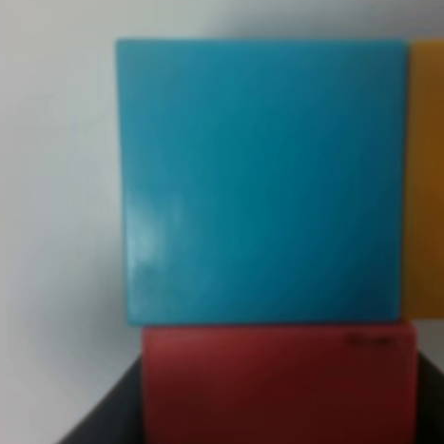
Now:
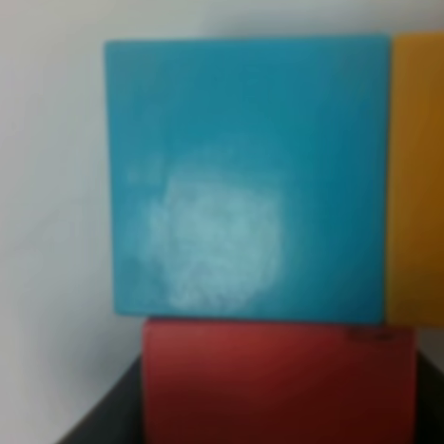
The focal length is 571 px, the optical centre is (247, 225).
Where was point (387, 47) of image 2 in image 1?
moved
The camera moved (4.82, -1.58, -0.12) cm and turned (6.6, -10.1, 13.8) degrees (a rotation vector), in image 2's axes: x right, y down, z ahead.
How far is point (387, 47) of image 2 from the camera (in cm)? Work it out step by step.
Match in image 1: it moved, so can't triangulate
Depth by eye ≈ 8.5 cm
